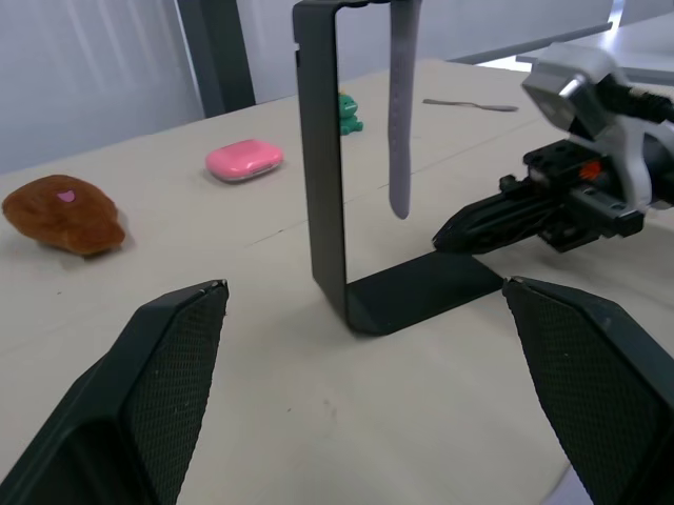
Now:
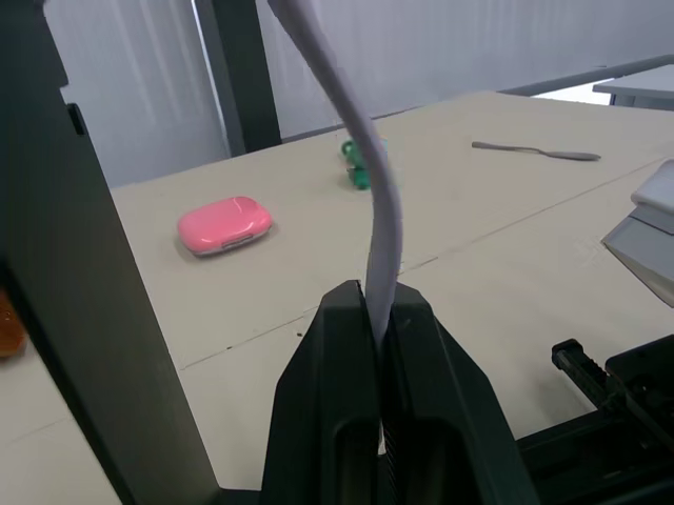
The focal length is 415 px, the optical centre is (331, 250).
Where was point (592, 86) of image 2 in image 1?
[515, 57]
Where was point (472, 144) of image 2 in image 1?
[423, 101]
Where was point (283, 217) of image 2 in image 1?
[286, 155]
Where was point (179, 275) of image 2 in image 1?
[218, 195]
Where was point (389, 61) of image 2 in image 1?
[345, 31]
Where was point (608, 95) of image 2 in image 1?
[528, 64]
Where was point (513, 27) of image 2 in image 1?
[450, 2]
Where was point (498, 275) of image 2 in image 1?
[453, 181]
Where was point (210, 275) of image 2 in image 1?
[244, 194]
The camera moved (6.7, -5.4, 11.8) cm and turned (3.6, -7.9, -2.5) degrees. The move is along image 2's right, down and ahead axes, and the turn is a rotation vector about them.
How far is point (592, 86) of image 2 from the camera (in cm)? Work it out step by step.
Match in image 1: (515, 57)
Lens distortion: too large to triangulate
Depth ≈ 110.9 cm
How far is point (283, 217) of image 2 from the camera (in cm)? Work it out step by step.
Match in image 1: (286, 155)
Lens distortion: small
With the camera's turn undone = (286, 155) rotated by (-3.6, 7.9, 2.5) degrees = (347, 182)
Parallax in x = 347 - 283 = 64 px
Pixels from centre = 347 - 331 = 16 px
Depth = (focal length × move right - pixels from centre × move ahead) / parallax = (415 × 6.7 - 16 × 11.8) / 64 = (2780.5 - 188.8) / 64 = 2591.7 / 64 = 40.5 cm
